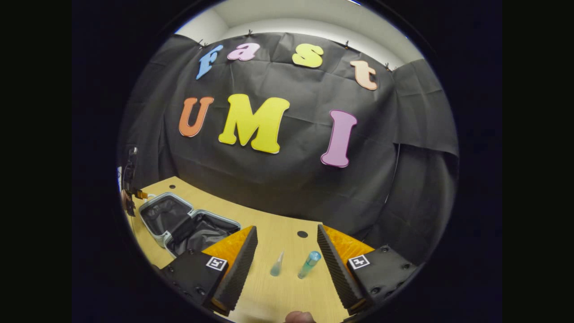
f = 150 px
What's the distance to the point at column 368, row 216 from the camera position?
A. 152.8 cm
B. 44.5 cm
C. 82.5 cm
C
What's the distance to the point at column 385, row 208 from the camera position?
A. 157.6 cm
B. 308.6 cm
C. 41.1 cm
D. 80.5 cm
D
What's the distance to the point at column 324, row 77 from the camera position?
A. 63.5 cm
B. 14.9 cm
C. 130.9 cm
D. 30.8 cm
A
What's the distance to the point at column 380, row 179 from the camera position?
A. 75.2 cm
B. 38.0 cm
A
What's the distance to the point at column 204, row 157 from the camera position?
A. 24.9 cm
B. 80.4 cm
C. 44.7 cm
B
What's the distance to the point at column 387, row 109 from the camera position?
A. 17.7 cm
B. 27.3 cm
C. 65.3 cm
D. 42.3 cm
C
